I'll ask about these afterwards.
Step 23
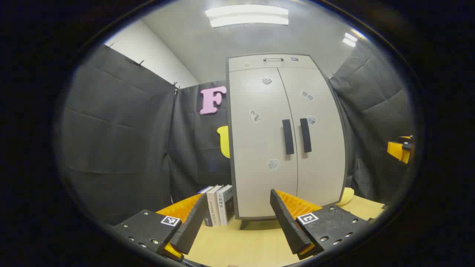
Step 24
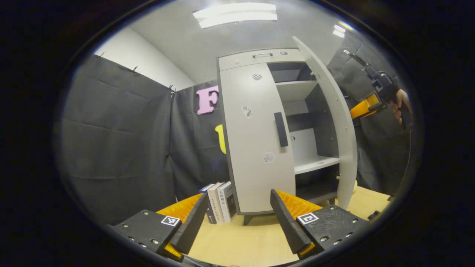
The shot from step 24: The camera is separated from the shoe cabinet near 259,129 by 499 mm.
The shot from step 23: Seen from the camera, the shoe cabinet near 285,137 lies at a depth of 444 mm.
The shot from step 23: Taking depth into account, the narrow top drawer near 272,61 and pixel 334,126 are 530 mm apart.
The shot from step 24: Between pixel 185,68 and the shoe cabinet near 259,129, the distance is 2572 mm.
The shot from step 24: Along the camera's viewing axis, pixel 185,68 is 2061 mm out.
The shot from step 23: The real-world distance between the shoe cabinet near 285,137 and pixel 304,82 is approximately 367 mm.
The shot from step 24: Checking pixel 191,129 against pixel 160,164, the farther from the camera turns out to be pixel 191,129.
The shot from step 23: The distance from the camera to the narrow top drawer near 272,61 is 555 mm.
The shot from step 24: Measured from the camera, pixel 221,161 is 1059 mm away.
